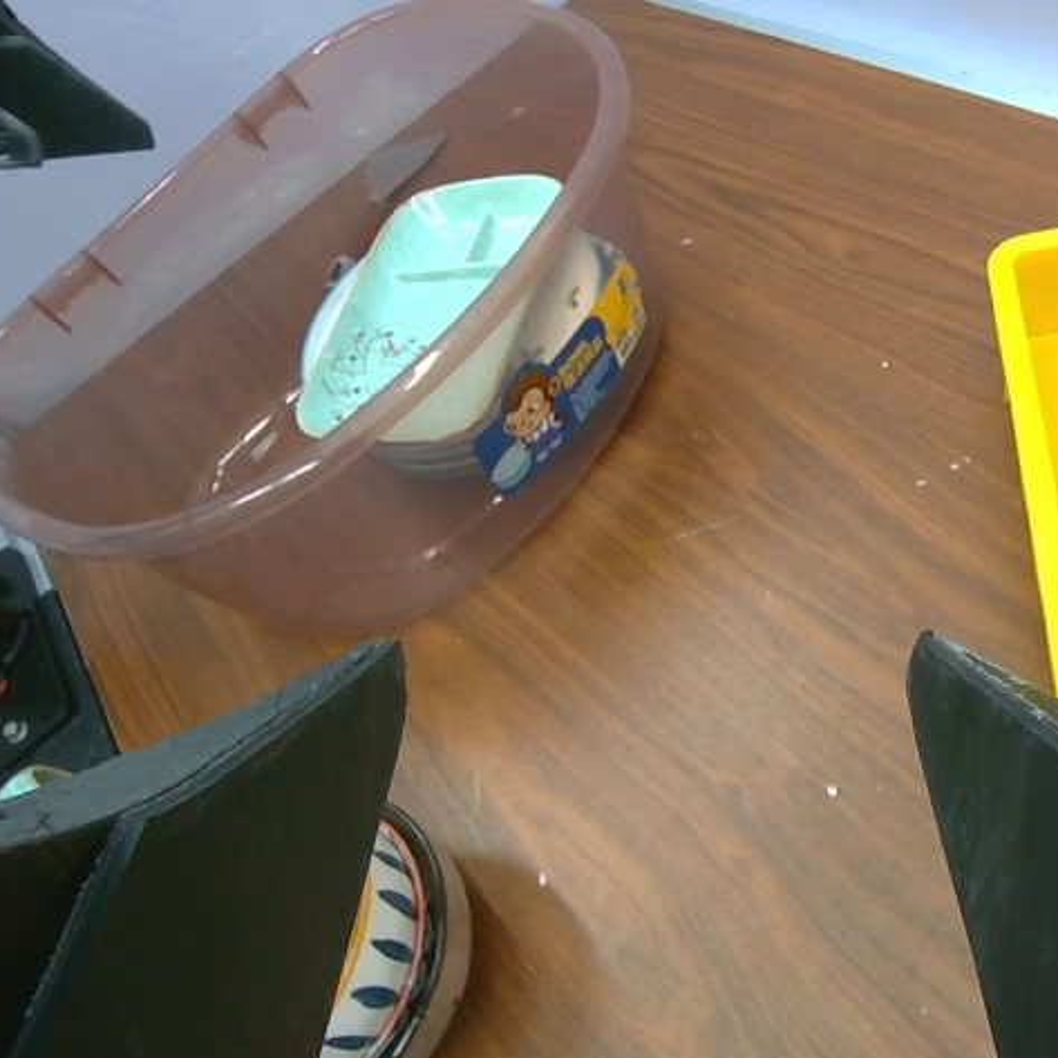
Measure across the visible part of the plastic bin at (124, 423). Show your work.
Actual size ≈ 31.5 cm
Edge pixels: (124, 555), (627, 100)
Size in the image = √((627 - 124)² + (555 - 100)²) = 678 px
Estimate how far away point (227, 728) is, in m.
0.101
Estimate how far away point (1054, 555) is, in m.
0.346
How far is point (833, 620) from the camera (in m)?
0.430
